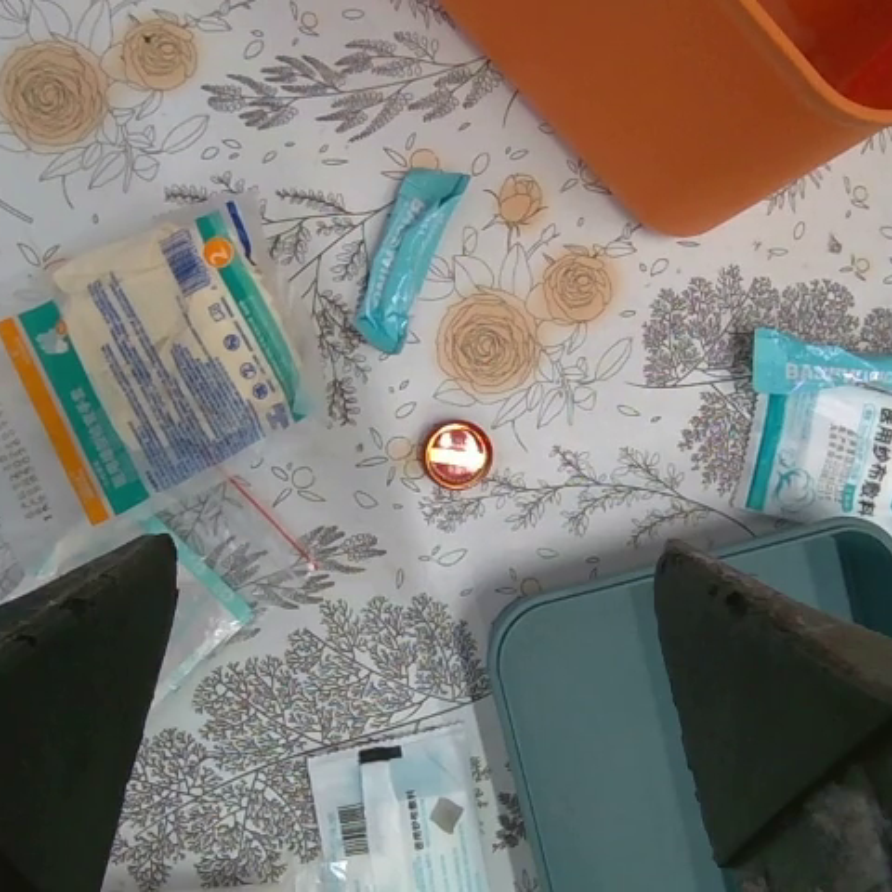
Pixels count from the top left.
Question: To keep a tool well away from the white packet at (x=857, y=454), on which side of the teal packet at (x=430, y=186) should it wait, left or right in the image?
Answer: Left.

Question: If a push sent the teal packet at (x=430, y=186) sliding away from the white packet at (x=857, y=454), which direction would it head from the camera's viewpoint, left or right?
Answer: Left.

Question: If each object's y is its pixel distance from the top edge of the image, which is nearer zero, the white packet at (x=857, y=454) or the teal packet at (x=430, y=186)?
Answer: The teal packet.

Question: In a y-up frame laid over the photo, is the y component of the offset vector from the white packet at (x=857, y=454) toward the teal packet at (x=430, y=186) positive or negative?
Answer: Positive.

